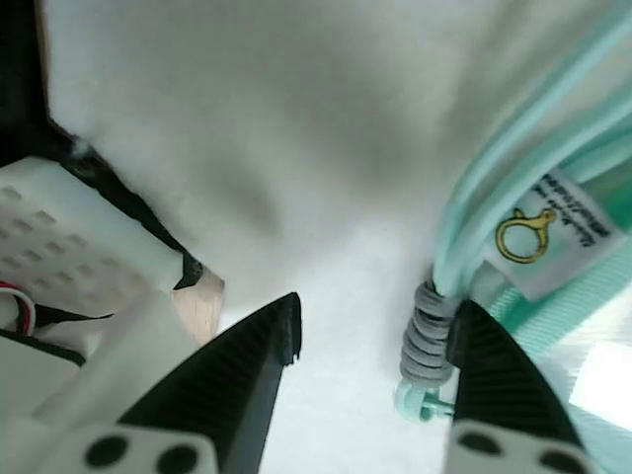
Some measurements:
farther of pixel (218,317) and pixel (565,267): pixel (218,317)
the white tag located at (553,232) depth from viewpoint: 12.3 centimeters
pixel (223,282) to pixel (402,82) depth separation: 3.7 centimeters
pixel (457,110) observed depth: 11.8 centimeters
